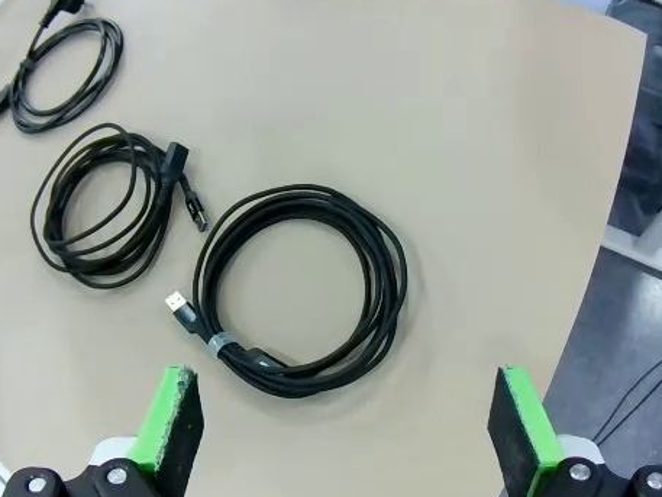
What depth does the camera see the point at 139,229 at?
40.6 centimetres.
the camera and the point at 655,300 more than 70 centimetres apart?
Yes.
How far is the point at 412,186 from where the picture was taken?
38.5 centimetres.
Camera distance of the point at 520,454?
10.9 centimetres.
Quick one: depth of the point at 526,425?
10.9 centimetres.
